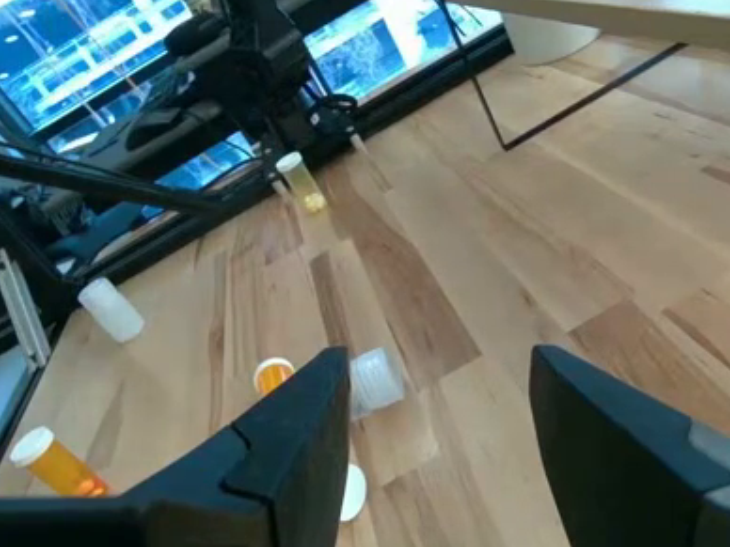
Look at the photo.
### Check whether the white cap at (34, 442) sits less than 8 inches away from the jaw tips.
No.

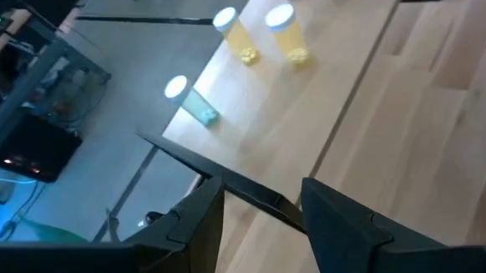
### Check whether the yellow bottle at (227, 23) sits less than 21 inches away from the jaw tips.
Yes.

